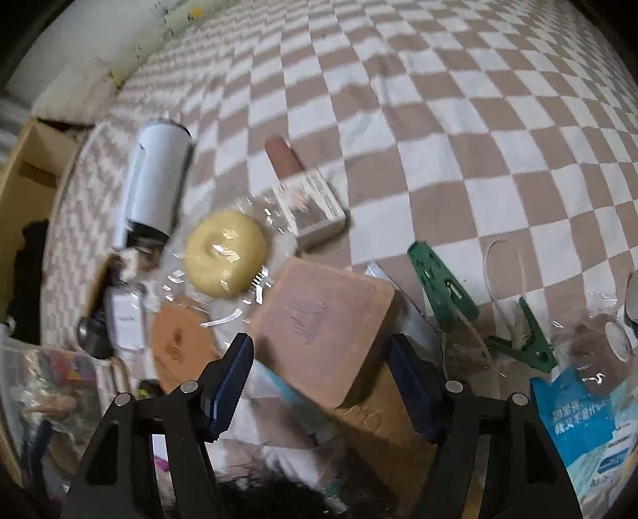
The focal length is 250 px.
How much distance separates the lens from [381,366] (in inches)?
4.38

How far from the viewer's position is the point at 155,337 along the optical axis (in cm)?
19.1

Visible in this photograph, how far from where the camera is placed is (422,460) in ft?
0.309

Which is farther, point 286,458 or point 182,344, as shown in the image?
point 182,344

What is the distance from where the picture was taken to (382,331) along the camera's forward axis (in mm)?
103

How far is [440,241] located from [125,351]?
33.9cm

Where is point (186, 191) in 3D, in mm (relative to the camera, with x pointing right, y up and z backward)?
(-133, 82, -207)

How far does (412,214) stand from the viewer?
13.6 centimetres

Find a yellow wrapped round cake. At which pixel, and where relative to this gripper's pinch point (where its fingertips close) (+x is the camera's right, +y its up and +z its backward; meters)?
[225,253], offset (-0.061, 0.050, -0.015)

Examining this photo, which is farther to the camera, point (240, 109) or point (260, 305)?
point (240, 109)

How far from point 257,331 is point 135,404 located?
0.080m

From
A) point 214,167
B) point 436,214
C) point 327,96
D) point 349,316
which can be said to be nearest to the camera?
point 349,316

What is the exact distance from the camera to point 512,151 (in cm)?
11.7

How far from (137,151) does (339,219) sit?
8.53 inches

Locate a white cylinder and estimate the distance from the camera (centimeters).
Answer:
(155, 180), 17.8 centimeters

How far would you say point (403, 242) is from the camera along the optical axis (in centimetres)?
13.5

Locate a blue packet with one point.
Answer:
[574,419]

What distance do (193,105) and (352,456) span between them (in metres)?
0.401

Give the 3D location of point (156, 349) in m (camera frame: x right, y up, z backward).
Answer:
(-0.158, -0.071, -0.189)

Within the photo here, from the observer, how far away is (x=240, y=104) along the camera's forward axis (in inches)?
7.93
